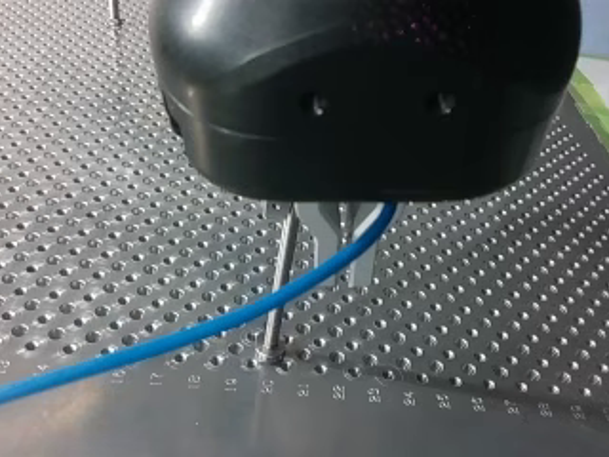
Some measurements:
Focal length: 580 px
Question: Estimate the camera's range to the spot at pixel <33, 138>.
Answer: Measured from the camera, the spot at pixel <33, 138> is 47.6cm away.

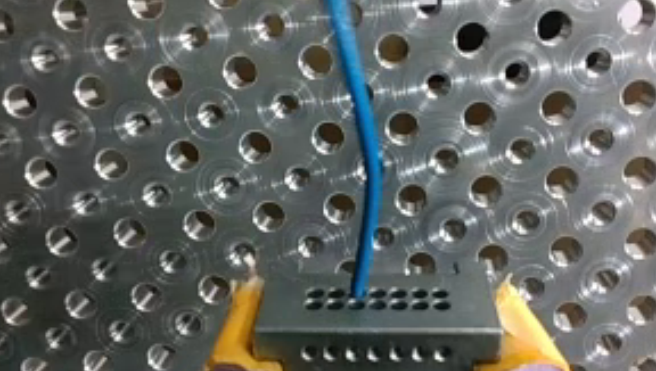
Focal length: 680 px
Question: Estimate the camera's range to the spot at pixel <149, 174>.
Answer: Measured from the camera, the spot at pixel <149, 174> is 19.1cm away.

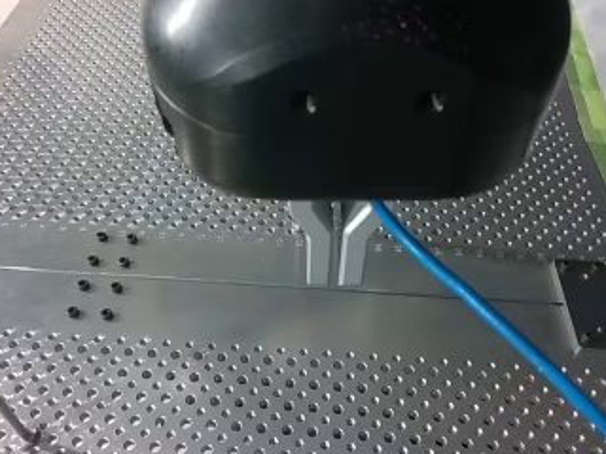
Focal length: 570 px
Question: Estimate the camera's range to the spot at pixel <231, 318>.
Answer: Measured from the camera, the spot at pixel <231, 318> is 51.4cm away.

